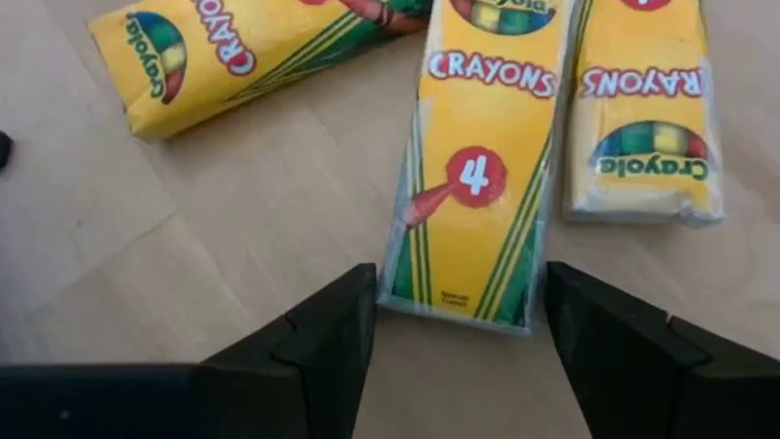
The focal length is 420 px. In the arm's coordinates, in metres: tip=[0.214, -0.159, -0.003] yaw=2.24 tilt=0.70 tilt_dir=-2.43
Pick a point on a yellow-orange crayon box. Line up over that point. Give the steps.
Yellow-orange crayon box: at (475, 184)
Spot straight below the gripper: (459, 278)
Gap right in the picture ≈ 0.003 m
Gap up in the picture ≈ 0.017 m
Picture right, in the arm's axes = (cos(yaw), sin(yaw)) = (cos(2.24), sin(2.24)) = (-0.620, 0.784)
Picture up, in the arm's axes = (-sin(yaw), cos(yaw)) = (-0.784, -0.620)
Move = gap right × picture right + gap up × picture up = 0.003 × (-0.620, 0.784) + 0.017 × (-0.784, -0.620) = (-0.015, -0.008) m
Target = tip + move = (0.214, -0.159) + (-0.015, -0.008) = (0.199, -0.167) m
Length of the move = √((-0.015)² + (-0.008)²) = 0.017 m
Already lined up (within 0.02 m)? 0.017 < 0.02, so yes
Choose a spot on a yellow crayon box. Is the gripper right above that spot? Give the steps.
Yellow crayon box: at (643, 146)
Spot straight below the gripper: (459, 278)
Gap right in the picture ≈ 0.042 m
Gap up in the picture ≈ 0.026 m
Picture right, in the arm's axes = (cos(yaw), sin(yaw)) = (cos(2.24), sin(2.24)) = (-0.620, 0.784)
Picture up, in the arm's axes = (-sin(yaw), cos(yaw)) = (-0.784, -0.620)
Move = gap right × picture right + gap up × picture up = 0.042 × (-0.620, 0.784) + 0.026 × (-0.784, -0.620) = (-0.046, 0.017) m
Target = tip + move = (0.214, -0.159) + (-0.046, 0.017) = (0.168, -0.142) m
Length of the move = √((-0.046)² + 0.017²) = 0.049 m
Lined up (within 0.02 m)? 0.049 ≥ 0.02, so no
